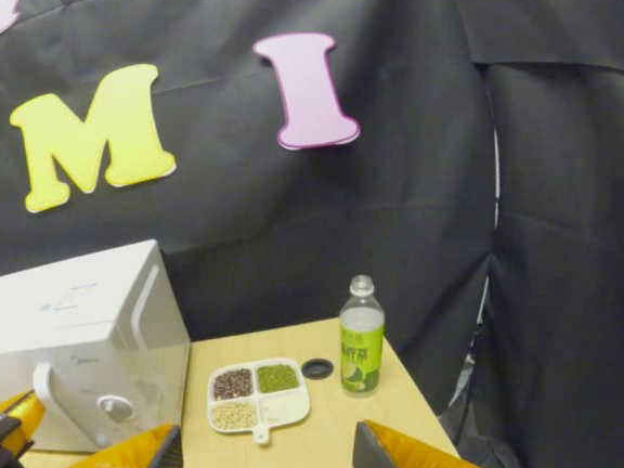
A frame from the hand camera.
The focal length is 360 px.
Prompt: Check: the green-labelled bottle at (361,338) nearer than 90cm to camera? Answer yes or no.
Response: yes

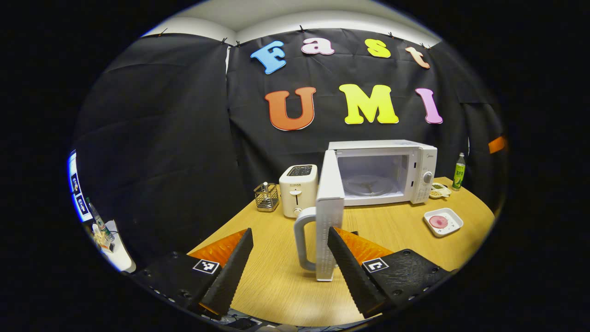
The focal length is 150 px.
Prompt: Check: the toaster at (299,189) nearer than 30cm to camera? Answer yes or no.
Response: no

